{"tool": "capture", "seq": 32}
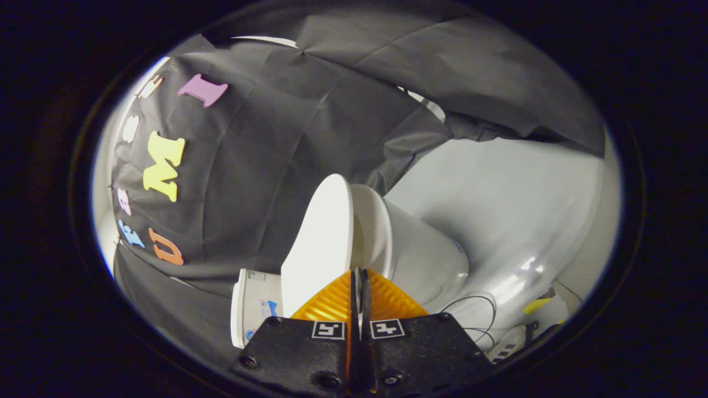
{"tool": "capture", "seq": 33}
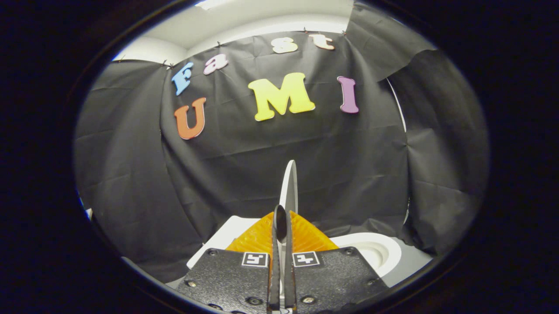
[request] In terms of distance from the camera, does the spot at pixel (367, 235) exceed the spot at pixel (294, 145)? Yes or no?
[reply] no
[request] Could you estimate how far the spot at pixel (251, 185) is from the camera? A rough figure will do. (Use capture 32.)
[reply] 0.84 meters
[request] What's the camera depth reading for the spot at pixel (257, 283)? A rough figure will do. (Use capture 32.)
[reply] 0.48 meters
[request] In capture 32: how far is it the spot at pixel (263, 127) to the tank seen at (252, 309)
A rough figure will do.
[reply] 0.90 meters
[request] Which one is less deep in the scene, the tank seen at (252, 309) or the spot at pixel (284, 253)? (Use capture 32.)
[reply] the tank seen at (252, 309)
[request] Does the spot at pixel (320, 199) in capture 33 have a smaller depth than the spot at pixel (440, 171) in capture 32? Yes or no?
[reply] no
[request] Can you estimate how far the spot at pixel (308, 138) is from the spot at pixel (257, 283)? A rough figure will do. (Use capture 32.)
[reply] 0.82 meters
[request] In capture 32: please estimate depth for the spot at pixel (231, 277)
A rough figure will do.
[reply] 0.98 meters
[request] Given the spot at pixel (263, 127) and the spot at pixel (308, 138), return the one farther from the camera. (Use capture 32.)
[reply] the spot at pixel (308, 138)
